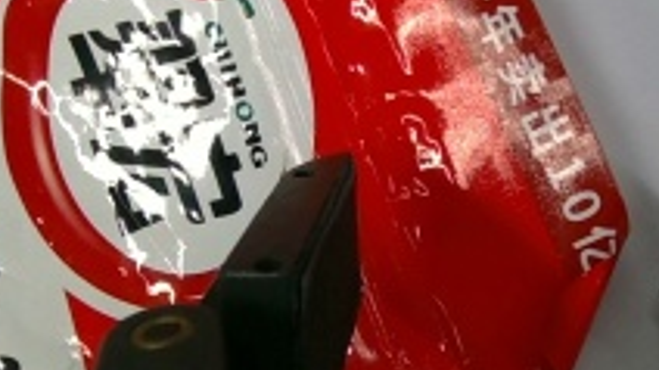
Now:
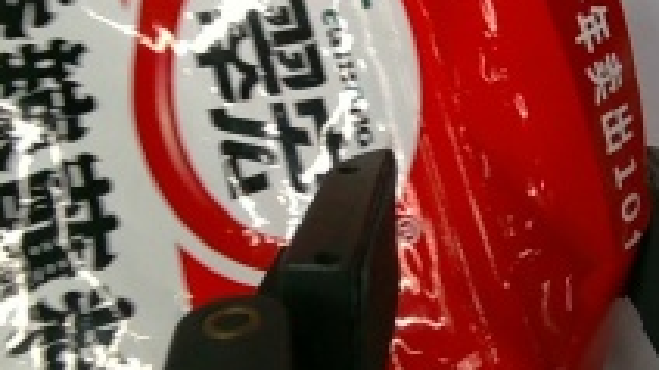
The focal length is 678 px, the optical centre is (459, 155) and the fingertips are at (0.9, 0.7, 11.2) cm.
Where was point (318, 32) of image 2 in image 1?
[201, 47]
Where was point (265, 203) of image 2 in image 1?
[160, 238]
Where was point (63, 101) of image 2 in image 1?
out of view
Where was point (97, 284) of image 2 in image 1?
out of view
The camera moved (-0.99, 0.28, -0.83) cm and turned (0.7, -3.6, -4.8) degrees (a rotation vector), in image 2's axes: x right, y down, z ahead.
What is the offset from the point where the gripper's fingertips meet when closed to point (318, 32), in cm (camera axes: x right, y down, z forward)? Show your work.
Same point in image 1: (201, 47)
Lens distortion: small
Without the rotation = (201, 47) rotated by (-0.7, 3.6, 4.8) degrees = (258, 39)
Parallax in x = 258 − 318 = -60 px
Pixels from centre = 258 − 459 = -201 px
Depth = (focal length × move right − pixels from centre × move ahead) / parallax = (678 × (-0.99) − (-201) × (-0.83)) / (-60) = (-671.22 − 166.83) / (-60) = -838.05 / (-60) = 14.0 cm
Right of the camera = (x − centre x) × depth / focal length = (318 − 459) × 14.0 / 678 = -2.9 cm
Down from the camera = (y − centre y) × depth / focal length = (32 − 155) × 14.0 / 678 = -2.5 cm
Offset = (right, down, depth) − fingertips = (-2.9, -2.5, 14.0) − (0.9, 0.7, 11.2) = (-3.8, -3.2, 2.8) cm
Between the fingers? no
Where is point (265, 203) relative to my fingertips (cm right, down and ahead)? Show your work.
Same point in image 1: (160, 238)
Lens distortion: small
Without the rotation = (160, 238) rotated by (-0.7, 3.6, 4.8) degrees = (203, 221)
Parallax in x = 203 − 265 = -62 px
Pixels from centre = 203 − 459 = -256 px
Depth = (focal length × move right − pixels from centre × move ahead) / parallax = (678 × (-0.99) − (-256) × (-0.83)) / (-62) = (-671.22 − 212.48) / (-62) = -883.7 / (-62) = 14.3 cm
Right of the camera = (x − centre x) × depth / focal length = (265 − 459) × 14.3 / 678 = -4.1 cm
Down from the camera = (y − centre y) × depth / focal length = (203 − 155) × 14.3 / 678 = 1.0 cm
Offset = (right, down, depth) − fingertips = (-4.1, 1.0, 14.3) − (0.9, 0.7, 11.2) = (-5.0, 0.3, 3.1) cm
Between the fingers? no
